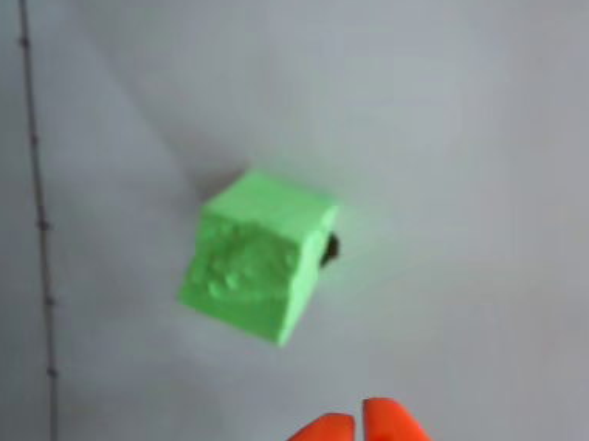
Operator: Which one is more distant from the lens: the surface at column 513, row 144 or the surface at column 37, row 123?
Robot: The surface at column 37, row 123
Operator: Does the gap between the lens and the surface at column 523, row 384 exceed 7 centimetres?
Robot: Yes
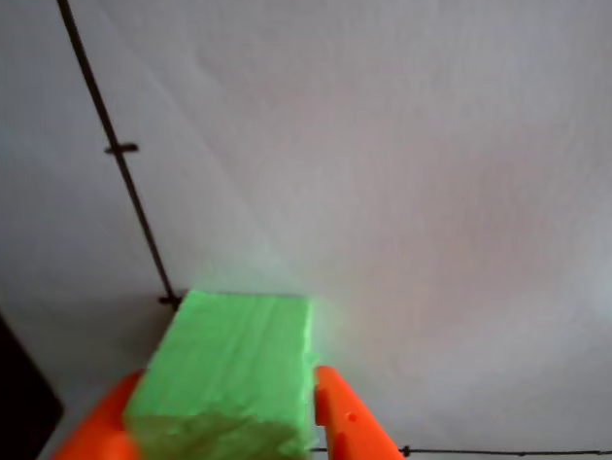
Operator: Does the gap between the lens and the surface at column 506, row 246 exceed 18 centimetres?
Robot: No
